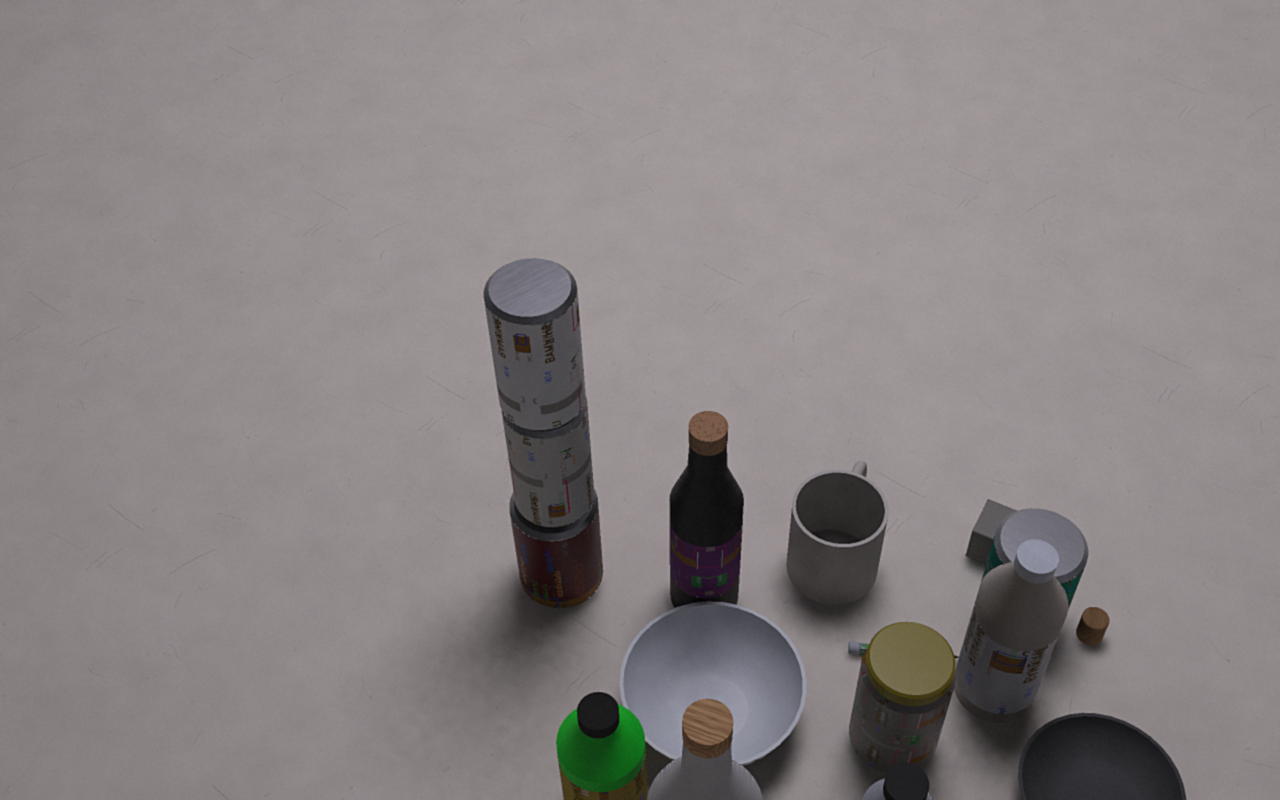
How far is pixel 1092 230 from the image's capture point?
1529mm

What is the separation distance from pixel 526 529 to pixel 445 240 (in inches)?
19.36

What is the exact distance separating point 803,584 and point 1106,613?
254 millimetres

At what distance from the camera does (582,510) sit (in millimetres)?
1149

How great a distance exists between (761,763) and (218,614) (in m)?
0.488

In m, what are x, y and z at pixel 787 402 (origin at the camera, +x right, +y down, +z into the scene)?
(0.144, 0.002, 1.379)

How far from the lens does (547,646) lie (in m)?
1.207

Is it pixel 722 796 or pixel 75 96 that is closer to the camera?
pixel 722 796

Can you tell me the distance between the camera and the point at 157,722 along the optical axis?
1.168 meters

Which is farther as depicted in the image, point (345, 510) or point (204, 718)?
point (345, 510)

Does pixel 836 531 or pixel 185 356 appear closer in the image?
pixel 836 531

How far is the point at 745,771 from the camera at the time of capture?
0.911 m

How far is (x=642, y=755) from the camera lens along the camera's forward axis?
1026 mm

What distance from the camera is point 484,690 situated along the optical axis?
1.181m

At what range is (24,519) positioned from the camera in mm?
1307

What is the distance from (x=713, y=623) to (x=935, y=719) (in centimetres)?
20.8

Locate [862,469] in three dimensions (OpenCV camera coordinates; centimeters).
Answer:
(19.3, 6.0, 122.8)
